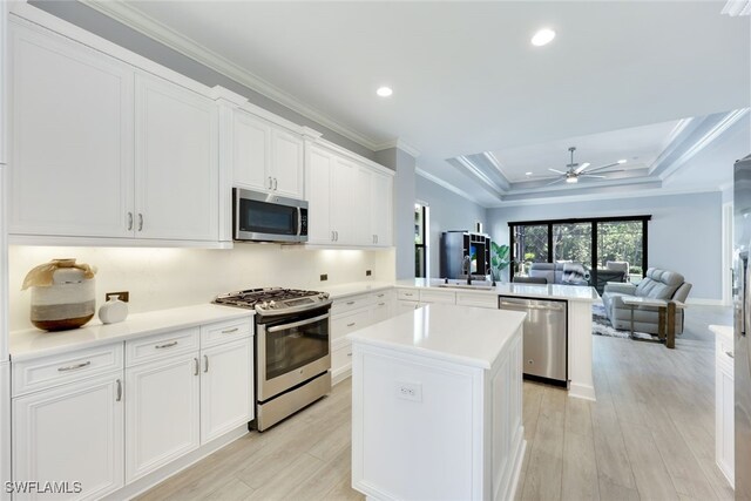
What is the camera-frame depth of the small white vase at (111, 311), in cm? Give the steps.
Opposite edges: (98, 310), (128, 310)
Real size across the view ≈ 18.4 cm
Apparent size = 128 − 98 = 30 px
Focal length ≈ 310 px
Distance = focal length × real size / apparent size = 310 × 18.4 / 30 = 190.1 cm
